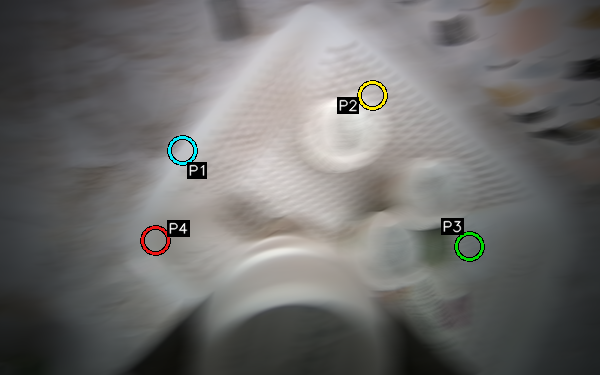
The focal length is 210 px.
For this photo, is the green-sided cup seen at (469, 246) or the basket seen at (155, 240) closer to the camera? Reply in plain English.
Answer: Checking the green-sided cup seen at (469, 246) against the basket seen at (155, 240), the one with less depth is the basket.
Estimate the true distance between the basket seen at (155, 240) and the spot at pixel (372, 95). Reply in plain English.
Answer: The actual distance between the basket seen at (155, 240) and the spot at pixel (372, 95) is close to 24.2 centimetres.
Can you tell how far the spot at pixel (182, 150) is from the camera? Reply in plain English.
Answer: The spot at pixel (182, 150) is at a depth of 16.2 centimetres.
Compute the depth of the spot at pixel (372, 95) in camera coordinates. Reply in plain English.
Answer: The spot at pixel (372, 95) has a depth from the camera of 23.2 centimetres.
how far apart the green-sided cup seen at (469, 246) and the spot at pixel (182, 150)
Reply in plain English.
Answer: The direct distance between the green-sided cup seen at (469, 246) and the spot at pixel (182, 150) works out to 29.5 centimetres.
